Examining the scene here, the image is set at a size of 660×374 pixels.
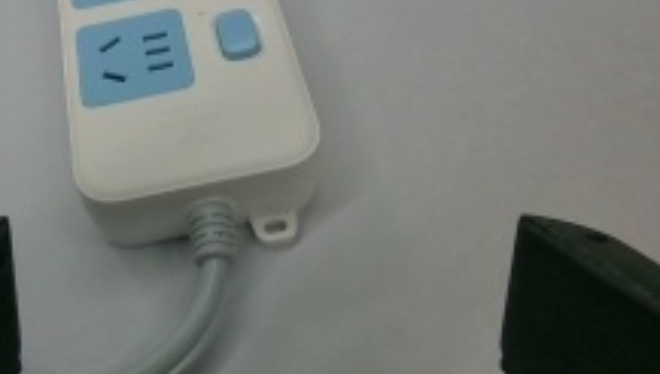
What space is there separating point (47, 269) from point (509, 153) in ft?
0.49

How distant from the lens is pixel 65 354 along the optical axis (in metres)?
0.18

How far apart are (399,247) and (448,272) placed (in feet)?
0.05

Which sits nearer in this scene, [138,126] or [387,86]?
[138,126]

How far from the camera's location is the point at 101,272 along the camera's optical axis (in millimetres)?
190

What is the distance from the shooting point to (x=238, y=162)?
17.9 centimetres

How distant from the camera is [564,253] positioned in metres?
0.09

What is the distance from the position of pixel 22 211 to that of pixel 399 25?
148mm

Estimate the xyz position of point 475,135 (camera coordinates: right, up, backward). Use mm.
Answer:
(45, 16, -224)

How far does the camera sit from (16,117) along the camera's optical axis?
219 millimetres

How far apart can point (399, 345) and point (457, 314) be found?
19mm

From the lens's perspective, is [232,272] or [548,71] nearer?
[232,272]

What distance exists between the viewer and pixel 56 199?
0.663 ft

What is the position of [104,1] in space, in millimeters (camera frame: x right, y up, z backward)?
(-74, 61, -209)

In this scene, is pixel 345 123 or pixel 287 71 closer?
pixel 287 71

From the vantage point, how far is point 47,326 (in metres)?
0.18

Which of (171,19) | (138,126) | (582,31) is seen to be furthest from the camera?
(582,31)

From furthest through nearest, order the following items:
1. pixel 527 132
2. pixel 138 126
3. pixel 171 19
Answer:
1. pixel 527 132
2. pixel 171 19
3. pixel 138 126

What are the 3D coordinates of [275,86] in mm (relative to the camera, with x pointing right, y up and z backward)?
(-17, 29, -194)

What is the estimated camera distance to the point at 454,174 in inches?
8.49

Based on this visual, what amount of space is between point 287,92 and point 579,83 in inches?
4.10

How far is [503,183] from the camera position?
215 mm

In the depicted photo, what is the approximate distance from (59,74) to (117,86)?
0.05m
